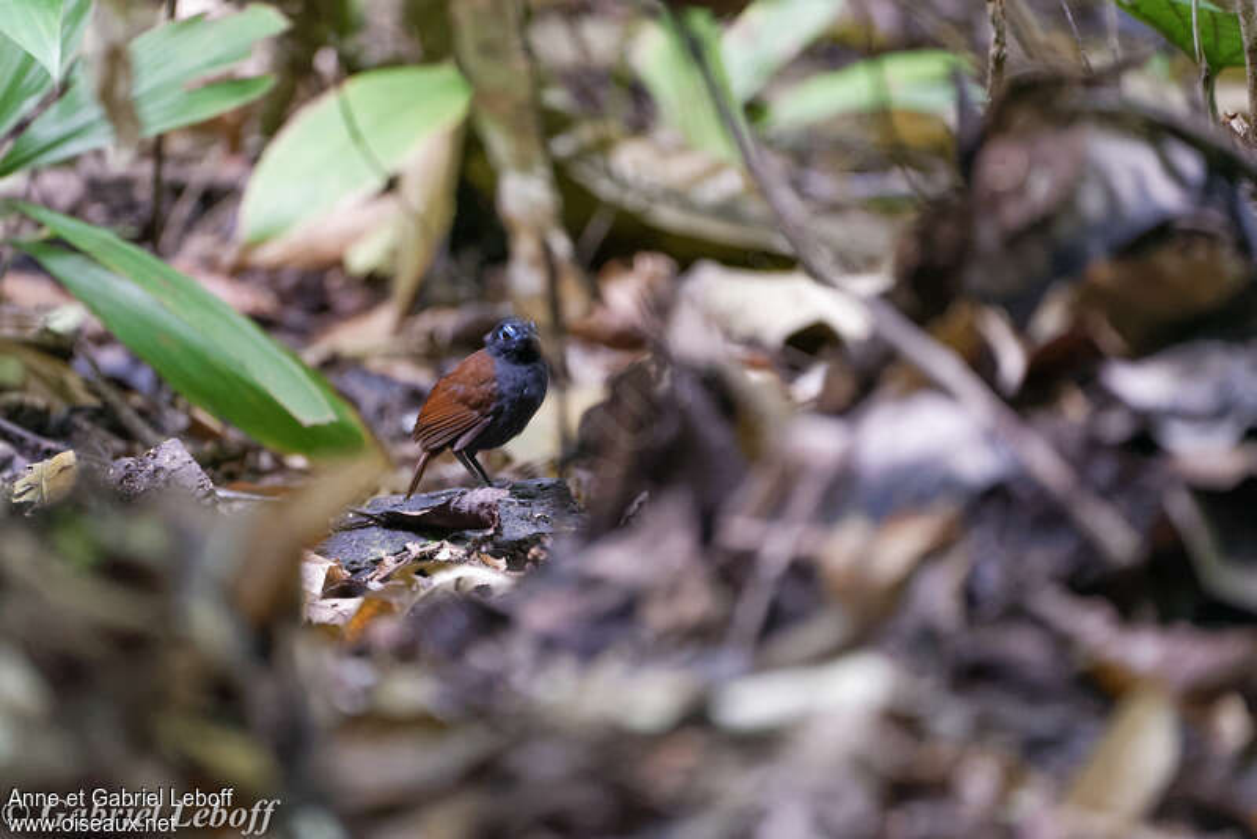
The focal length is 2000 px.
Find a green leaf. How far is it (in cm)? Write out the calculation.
Position in the image: (197, 340)
Endpoints: (11, 205), (354, 450)
Size in pixels = √((354 − 11)² + (450 − 205)²) = 422 px
Actual size ≈ 29.8 cm
Depth = focal length × actual size / size in pixels = 2000 × 29.8 / 422 = 141.2 cm
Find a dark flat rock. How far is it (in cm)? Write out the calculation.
Position in the image: (500, 541)
Endpoints: (318, 547), (579, 509)
Size in pixels = √((579 − 318)² + (547 − 509)²) = 264 px
Actual size ≈ 15.1 cm
Depth = focal length × actual size / size in pixels = 2000 × 15.1 / 264 = 114.4 cm
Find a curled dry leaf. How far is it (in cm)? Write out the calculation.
Position in the image: (447, 512)
Endpoints: (354, 512), (509, 494)
Size in pixels = √((509 − 354)² + (512 − 494)²) = 156 px
Actual size ≈ 9.0 cm
Depth = focal length × actual size / size in pixels = 2000 × 9.0 / 156 = 115.4 cm
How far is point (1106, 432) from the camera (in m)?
0.815
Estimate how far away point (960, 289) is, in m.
0.855
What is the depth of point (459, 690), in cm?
77.5
